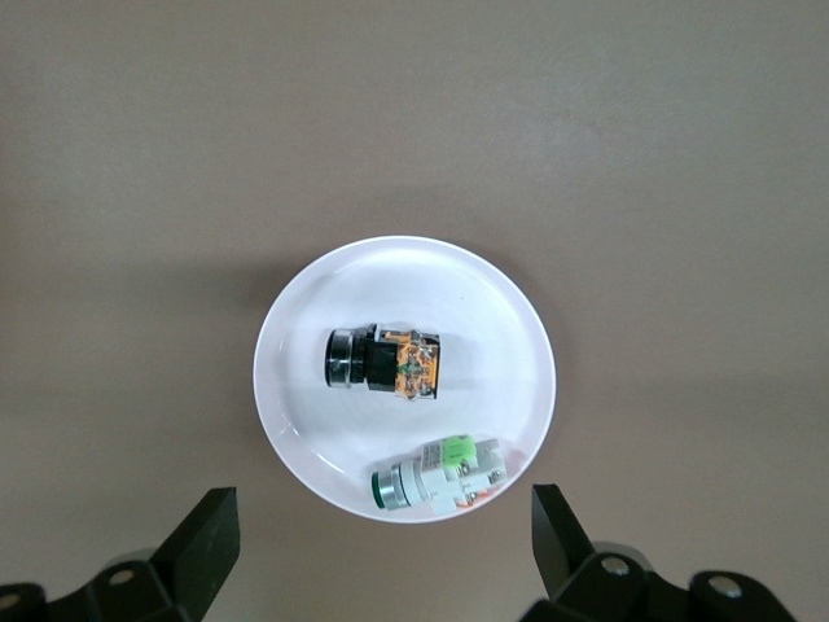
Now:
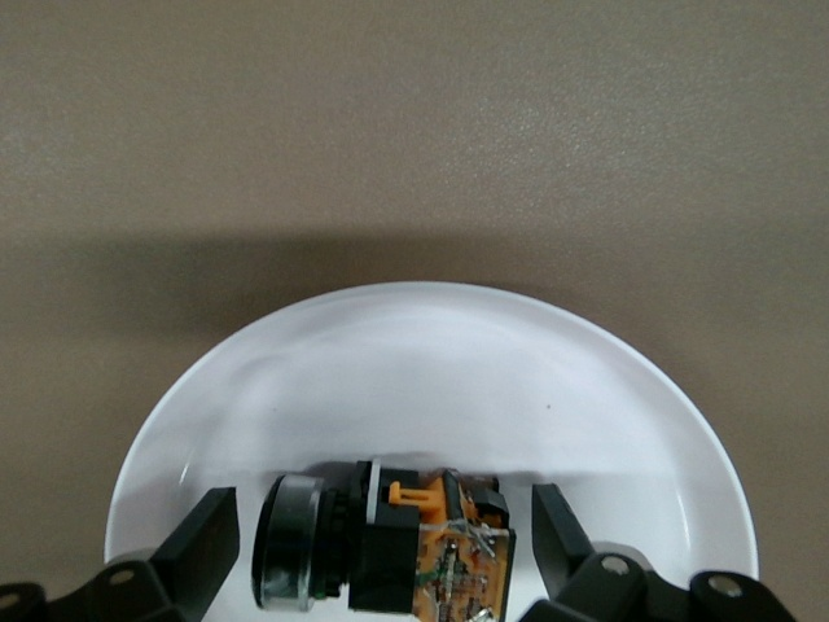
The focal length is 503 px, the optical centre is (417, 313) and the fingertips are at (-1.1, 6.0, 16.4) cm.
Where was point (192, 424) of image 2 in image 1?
[291, 309]
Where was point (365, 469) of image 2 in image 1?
[374, 327]
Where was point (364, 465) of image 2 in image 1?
[373, 325]
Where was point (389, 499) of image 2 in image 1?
[385, 337]
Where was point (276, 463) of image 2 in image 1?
[331, 328]
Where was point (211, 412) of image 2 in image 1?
[300, 303]
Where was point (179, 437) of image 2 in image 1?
[285, 316]
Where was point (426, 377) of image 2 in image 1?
[403, 284]
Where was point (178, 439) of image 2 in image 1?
[285, 317]
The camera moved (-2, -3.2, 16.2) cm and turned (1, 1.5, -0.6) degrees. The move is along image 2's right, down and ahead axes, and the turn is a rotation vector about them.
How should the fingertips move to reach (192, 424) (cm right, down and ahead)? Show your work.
Same point in image 1: (291, 309)
Lens distortion: small
With the camera's turn undone = (291, 309) rotated by (-1, -1.5, 0.6) degrees = (277, 316)
Disparity in y = 316 - 424 = -108 px
Pixels from centre = 316 - 313 = 3 px
Depth = (focal length * move down - pixels from centre * move ahead) / disparity = (503 * (-3.2) - 3 * 16.2) / (-108) = (-1609.6 - 48.6) / (-108) = -1658.2 / (-108) = 15.4 cm
Right of the camera = (x - centre x) * depth / focal length = (192 - 417) * 15.4 / 503 = -6.9 cm
Down from the camera = (y - centre y) * depth / focal length = (424 - 313) * 15.4 / 503 = 3.4 cm
Offset = (right, down, depth) - fingertips = (-6.9, 3.4, 15.4) - (-1.1, 6.0, 16.4) = (-5.8, -2.6, -1.0) cm
Is that point where the fingertips would close? no
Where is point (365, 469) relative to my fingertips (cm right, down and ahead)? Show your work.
Same point in image 1: (374, 327)
Lens distortion: small
With the camera's turn undone = (374, 327) rotated by (-1, -1.5, 0.6) degrees = (360, 335)
Disparity in y = 335 - 469 = -134 px
Pixels from centre = 335 - 313 = 22 px
Depth = (focal length * move down - pixels from centre * move ahead) / disparity = (503 * (-3.2) - 22 * 16.2) / (-134) = (-1609.6 - 356.4) / (-134) = -1966 / (-134) = 14.7 cm
Right of the camera = (x - centre x) * depth / focal length = (365 - 417) * 14.7 / 503 = -1.5 cm
Down from the camera = (y - centre y) * depth / focal length = (469 - 313) * 14.7 / 503 = 4.6 cm
Offset = (right, down, depth) - fingertips = (-1.5, 4.6, 14.7) - (-1.1, 6.0, 16.4) = (-0.4, -1.4, -1.7) cm
Is that point where the fingertips would close? maybe
